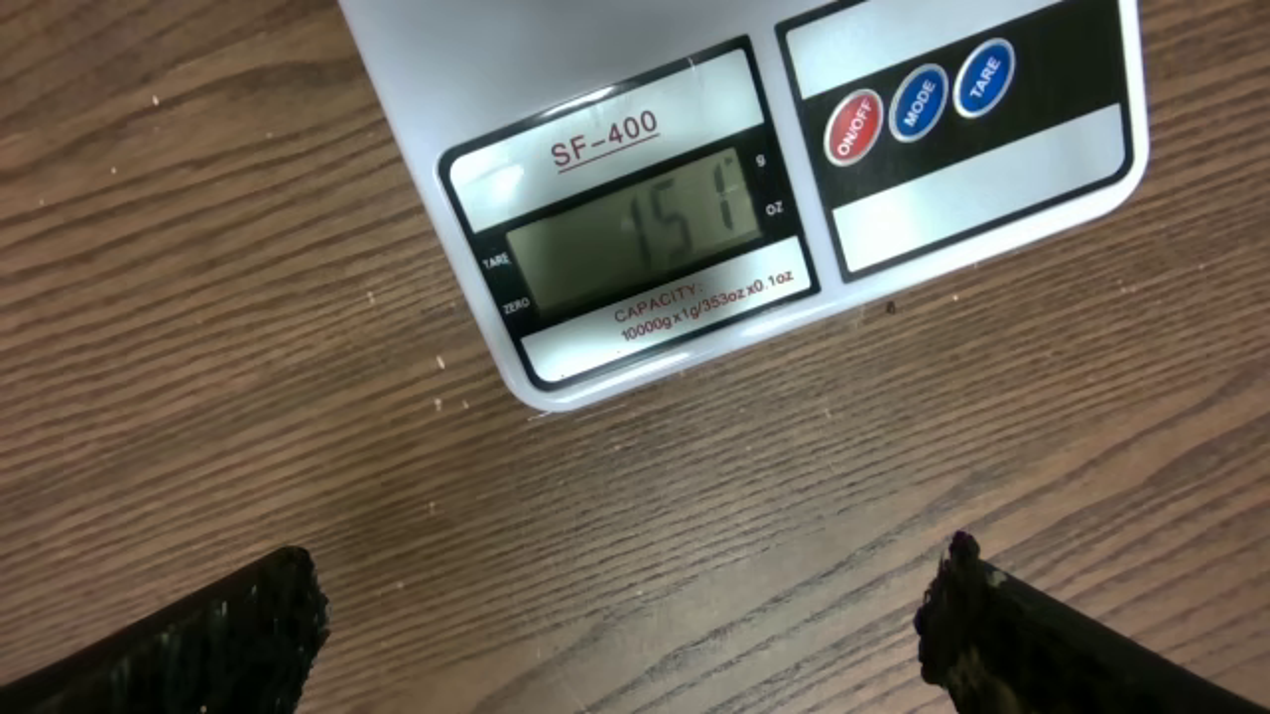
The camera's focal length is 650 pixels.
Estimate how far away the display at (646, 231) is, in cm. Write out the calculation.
Real size ≈ 5.1 cm
Opposite edges: (524, 279), (748, 193)
Size in the image = √((748 - 524)² + (279 - 193)²) = 240 px
Distance = focal length × real size / size in the image = 650 × 5.1 / 240 = 13.8 cm
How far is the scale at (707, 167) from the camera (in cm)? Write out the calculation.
Real size ≈ 15.2 cm
Opposite edges: (425, 205), (1116, 205)
Size in the image = 1116 - 425 = 691 px
Distance = focal length × real size / size in the image = 650 × 15.2 / 691 = 14.3 cm
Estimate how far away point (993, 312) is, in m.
0.162
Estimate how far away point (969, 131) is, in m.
0.137
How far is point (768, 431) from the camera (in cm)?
16.6
